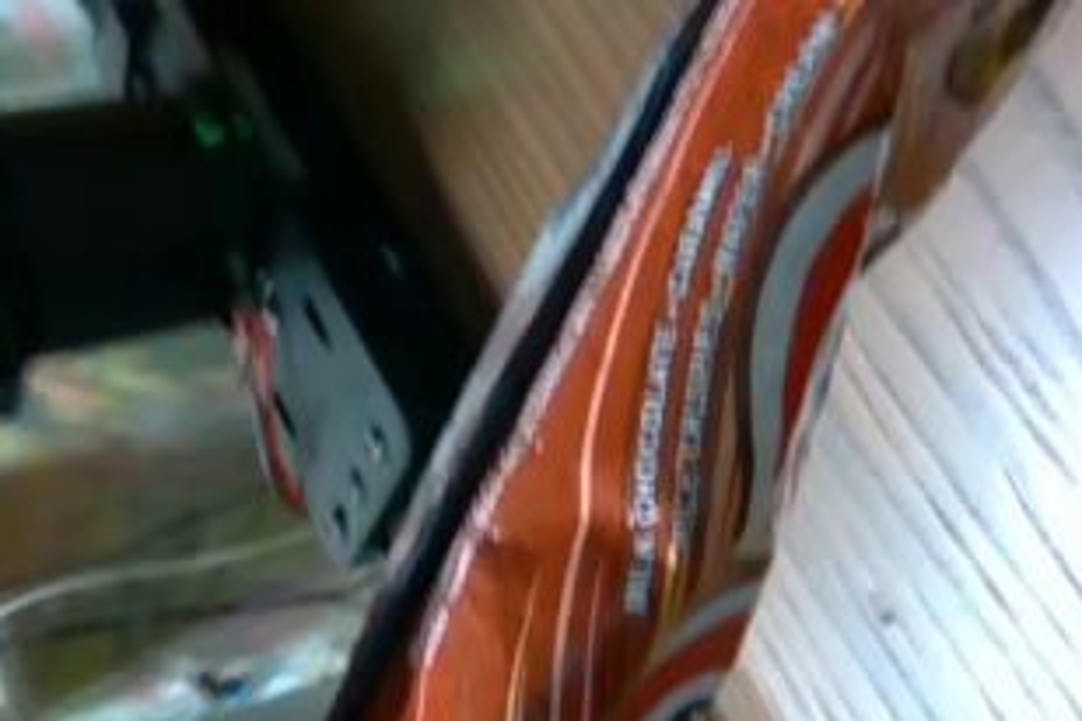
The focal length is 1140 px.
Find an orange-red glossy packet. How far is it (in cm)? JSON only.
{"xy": [586, 540], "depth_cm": 8.1}
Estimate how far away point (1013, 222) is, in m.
0.141
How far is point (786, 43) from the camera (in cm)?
7.5
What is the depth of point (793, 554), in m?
0.189
